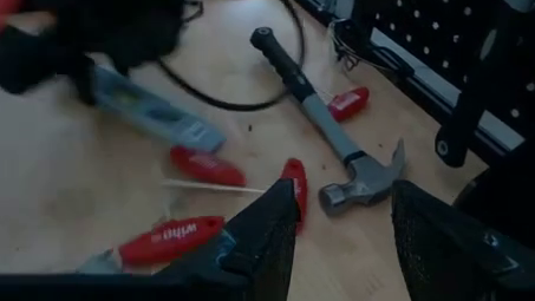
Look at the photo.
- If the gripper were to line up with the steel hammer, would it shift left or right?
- Right.
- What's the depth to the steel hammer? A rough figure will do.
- 33 centimeters.
